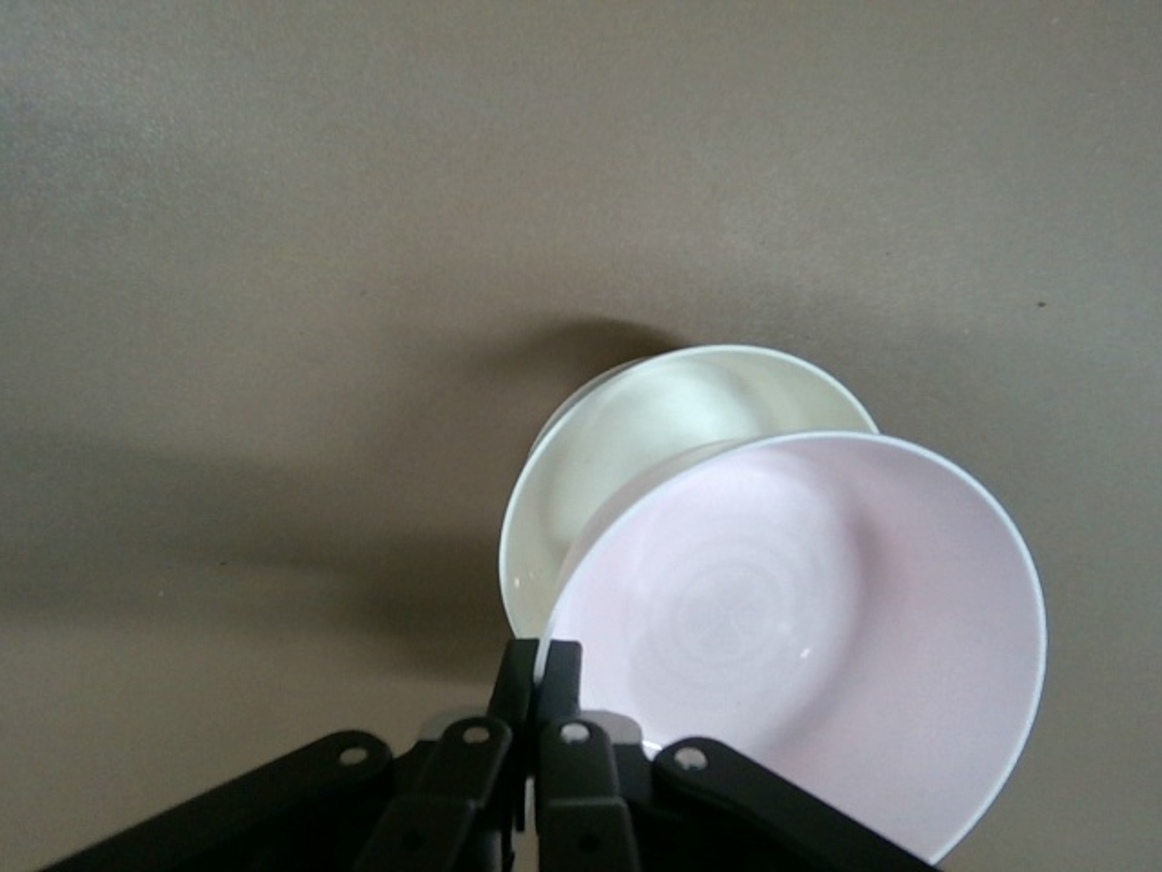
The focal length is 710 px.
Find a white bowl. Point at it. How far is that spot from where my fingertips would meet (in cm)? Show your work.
Where the fingertips would meet: pixel (542, 710), depth ≈ 16.4 cm
White bowl: pixel (659, 407), depth ≈ 21.1 cm
Forward = object depth - fingertip depth = 21.1 - 16.4 = 4.7 cm
Right of the fingertips ≈ 3.2 cm
Down from the fingertips ≈ -7.3 cm
Distance = sqrt(forward^2 + right^2 + down^2) = sqrt(4.7^2 + 3.2^2 + (-7.3)^2) = 9.3 cm
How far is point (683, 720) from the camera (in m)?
0.189
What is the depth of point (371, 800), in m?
0.108
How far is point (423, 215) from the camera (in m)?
0.201
